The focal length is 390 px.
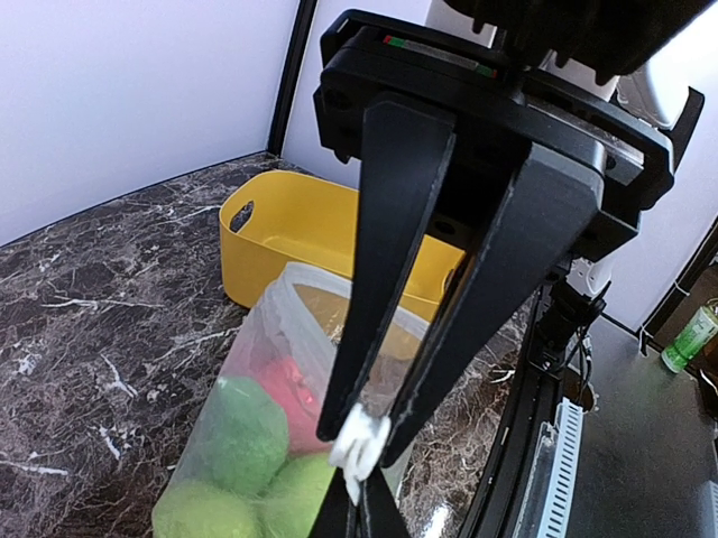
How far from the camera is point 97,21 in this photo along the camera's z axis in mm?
412

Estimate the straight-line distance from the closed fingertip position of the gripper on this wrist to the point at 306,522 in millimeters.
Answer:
124

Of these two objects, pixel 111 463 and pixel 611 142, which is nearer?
pixel 611 142

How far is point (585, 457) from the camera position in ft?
1.336

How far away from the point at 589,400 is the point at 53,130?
93.7cm

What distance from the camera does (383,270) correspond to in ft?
0.258

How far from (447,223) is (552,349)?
21.48 inches

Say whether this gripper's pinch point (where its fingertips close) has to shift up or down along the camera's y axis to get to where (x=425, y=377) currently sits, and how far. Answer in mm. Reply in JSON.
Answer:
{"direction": "up", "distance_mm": 32}

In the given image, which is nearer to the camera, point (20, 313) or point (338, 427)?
point (338, 427)

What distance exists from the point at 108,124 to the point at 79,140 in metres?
0.060

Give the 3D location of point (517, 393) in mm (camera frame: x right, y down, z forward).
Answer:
(235, 172, 484)

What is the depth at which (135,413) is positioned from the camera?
12.71 inches

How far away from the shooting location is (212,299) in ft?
1.564

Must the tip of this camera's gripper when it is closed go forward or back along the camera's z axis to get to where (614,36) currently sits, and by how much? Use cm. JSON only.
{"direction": "back", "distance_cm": 5.2}

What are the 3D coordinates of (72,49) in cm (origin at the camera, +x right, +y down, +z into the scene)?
(-41.5, -33.1, 40.4)

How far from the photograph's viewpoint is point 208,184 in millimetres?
712

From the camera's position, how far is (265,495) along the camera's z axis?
0.199m

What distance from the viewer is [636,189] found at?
3.22 inches

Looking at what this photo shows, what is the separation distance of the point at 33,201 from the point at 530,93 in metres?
0.680

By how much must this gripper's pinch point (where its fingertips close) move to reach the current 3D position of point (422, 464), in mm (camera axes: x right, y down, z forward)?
(74, 150, 274)

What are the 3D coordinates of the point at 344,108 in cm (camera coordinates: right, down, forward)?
(-0.1, -4.2, 9.2)

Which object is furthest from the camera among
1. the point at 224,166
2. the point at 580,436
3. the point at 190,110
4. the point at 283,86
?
the point at 283,86

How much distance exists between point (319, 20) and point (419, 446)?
908 millimetres

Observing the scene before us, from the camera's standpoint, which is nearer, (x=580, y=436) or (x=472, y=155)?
(x=472, y=155)

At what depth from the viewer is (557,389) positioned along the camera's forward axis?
503mm

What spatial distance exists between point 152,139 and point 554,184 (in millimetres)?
740

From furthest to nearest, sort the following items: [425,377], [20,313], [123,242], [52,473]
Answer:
[123,242]
[20,313]
[52,473]
[425,377]
